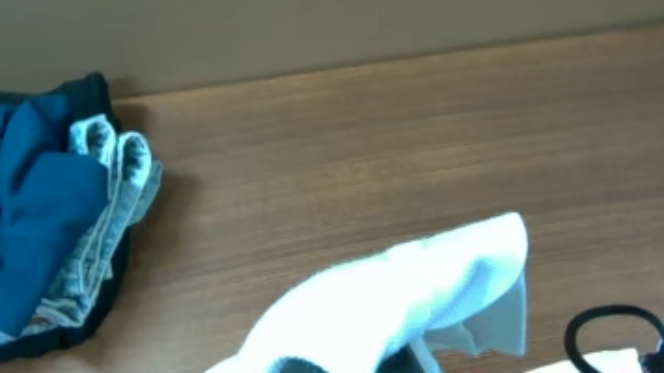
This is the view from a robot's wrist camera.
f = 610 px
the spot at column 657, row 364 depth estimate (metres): 0.385
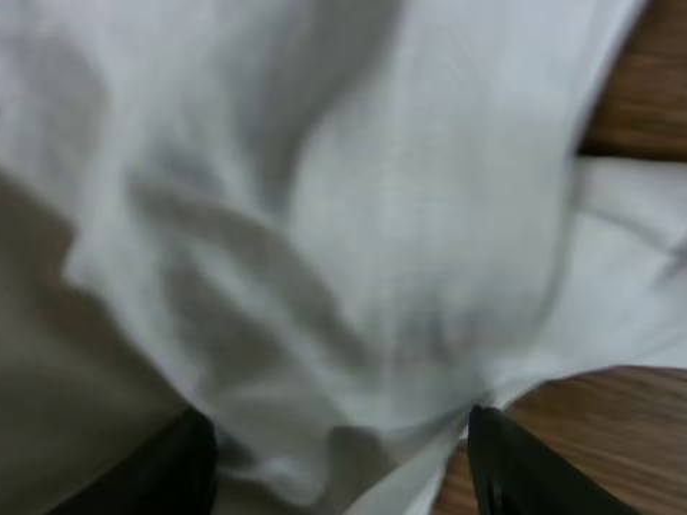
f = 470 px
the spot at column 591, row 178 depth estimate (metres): 0.072
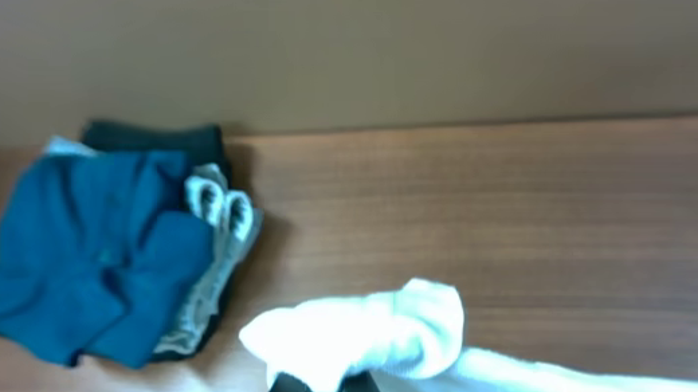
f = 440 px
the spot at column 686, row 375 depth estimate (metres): 0.401
